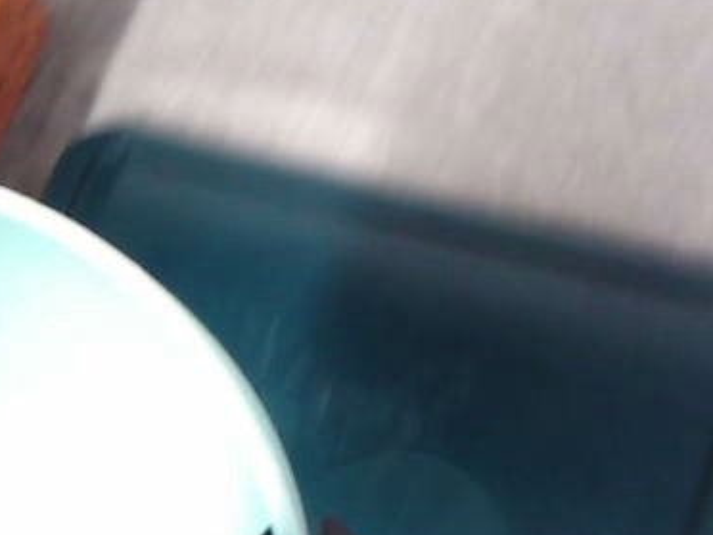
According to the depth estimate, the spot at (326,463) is 29 centimetres from the camera.
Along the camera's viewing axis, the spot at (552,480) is 27 centimetres out.
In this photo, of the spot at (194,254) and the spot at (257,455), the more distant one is the spot at (194,254).
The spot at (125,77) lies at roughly 35 centimetres from the camera.
